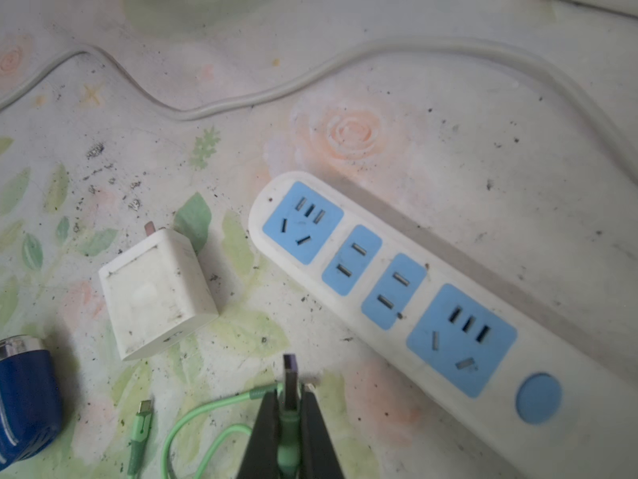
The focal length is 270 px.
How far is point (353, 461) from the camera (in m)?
0.144
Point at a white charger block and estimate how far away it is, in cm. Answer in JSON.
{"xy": [160, 303], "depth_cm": 15.4}
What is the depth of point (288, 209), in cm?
15.1
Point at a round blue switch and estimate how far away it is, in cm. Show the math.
Position in the image: (540, 393)
Edges: (522, 419), (554, 378)
Apparent size = √((554 − 522)² + (419 − 378)²) = 52 px
Physical size ≈ 2.1 cm
Depth = focal length × physical size / apparent size = 270 × 2.1 / 52 = 10.9 cm
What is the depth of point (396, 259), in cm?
13.3
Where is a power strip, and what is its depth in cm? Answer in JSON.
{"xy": [566, 421], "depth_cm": 10.7}
